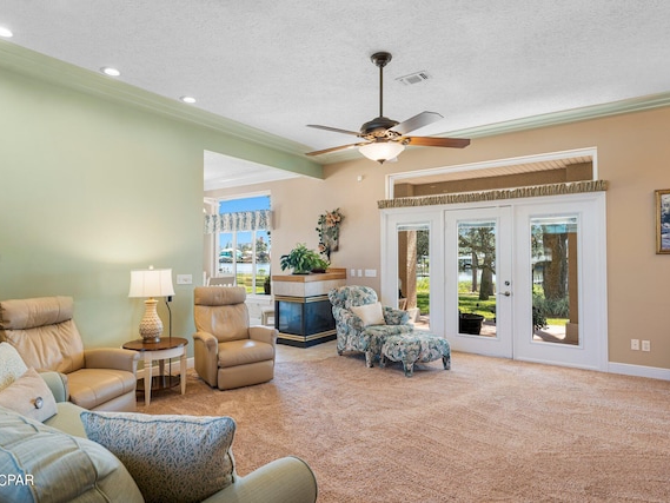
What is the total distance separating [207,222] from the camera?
932 centimetres

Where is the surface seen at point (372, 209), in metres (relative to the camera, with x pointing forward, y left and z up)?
(6.69, -0.60, 0.68)

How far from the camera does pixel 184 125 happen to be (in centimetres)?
499

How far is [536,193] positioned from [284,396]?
3831 millimetres

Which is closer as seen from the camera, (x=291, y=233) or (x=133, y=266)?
(x=133, y=266)

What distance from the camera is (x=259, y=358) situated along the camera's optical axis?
427cm

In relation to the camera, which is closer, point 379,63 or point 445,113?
point 379,63

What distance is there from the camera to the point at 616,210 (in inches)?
188

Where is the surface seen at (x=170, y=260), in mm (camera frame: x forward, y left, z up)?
(4826, 1924, -110)

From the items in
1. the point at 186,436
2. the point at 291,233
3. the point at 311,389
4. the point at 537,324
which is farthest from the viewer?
the point at 291,233

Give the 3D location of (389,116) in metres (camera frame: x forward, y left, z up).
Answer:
(4.91, -0.63, 1.59)

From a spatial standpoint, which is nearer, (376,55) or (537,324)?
(376,55)

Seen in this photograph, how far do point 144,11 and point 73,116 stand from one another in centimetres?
170

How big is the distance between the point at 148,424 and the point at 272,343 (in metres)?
3.39

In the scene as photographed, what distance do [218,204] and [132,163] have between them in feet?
16.2

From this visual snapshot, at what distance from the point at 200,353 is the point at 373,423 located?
1972 mm

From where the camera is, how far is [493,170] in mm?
5815

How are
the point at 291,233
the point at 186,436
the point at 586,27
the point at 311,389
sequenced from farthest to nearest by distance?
the point at 291,233 → the point at 311,389 → the point at 586,27 → the point at 186,436

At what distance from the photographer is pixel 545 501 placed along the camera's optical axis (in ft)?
7.54

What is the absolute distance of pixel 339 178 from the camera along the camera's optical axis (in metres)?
7.09

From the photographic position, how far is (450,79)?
13.1 ft

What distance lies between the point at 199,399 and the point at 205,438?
300 cm

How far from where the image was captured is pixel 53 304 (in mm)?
3401
